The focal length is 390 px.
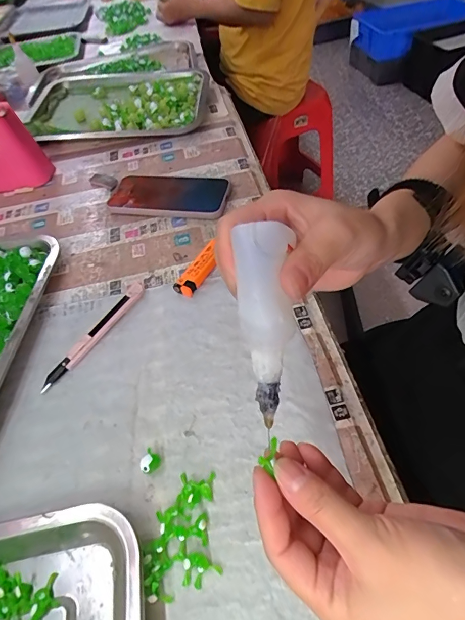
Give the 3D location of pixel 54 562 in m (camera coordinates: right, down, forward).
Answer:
(-0.128, 0.182, 0.277)

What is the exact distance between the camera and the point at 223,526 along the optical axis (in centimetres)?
27.8

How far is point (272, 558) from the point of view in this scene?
182mm

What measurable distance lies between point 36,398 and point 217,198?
1.041 ft

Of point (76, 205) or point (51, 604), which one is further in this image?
point (76, 205)

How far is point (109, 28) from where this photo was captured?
3.652 ft

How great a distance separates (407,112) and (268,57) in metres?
1.606

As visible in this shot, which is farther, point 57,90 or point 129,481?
point 57,90

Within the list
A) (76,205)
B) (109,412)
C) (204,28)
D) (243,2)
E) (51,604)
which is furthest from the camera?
(204,28)

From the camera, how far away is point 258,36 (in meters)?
1.044

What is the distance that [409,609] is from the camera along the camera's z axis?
0.154 m

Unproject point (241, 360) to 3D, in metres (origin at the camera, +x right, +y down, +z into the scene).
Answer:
(0.009, 0.047, 0.364)

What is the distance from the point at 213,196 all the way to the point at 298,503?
40.9 centimetres

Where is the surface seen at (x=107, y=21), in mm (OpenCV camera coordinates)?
(-369, -850, 1137)

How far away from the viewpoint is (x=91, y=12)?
1150 mm

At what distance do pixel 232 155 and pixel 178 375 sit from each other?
1.250ft

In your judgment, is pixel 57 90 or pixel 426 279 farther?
pixel 57 90

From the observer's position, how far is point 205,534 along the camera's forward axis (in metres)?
0.274

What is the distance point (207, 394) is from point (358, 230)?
201 mm

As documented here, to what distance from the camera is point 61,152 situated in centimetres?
64.8

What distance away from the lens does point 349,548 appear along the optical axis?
16.7cm

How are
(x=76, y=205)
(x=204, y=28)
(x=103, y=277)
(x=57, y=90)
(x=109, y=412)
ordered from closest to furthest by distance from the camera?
(x=109, y=412) < (x=103, y=277) < (x=76, y=205) < (x=57, y=90) < (x=204, y=28)

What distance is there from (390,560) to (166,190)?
49.3cm
